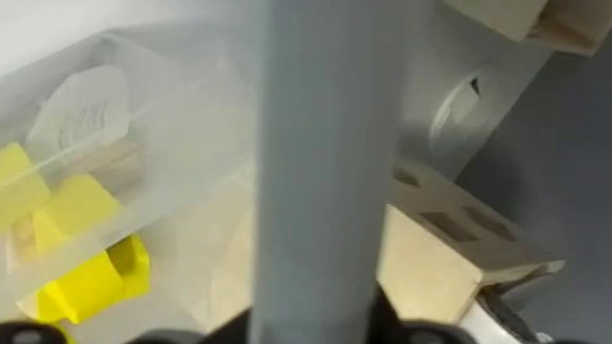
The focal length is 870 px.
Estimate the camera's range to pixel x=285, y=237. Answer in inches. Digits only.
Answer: 4.7
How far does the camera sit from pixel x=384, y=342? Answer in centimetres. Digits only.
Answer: 13.8
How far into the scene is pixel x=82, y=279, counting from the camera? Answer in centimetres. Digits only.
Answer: 39.7
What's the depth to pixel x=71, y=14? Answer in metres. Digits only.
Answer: 0.349
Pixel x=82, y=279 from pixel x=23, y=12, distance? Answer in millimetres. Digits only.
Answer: 132
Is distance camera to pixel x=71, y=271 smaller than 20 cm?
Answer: no
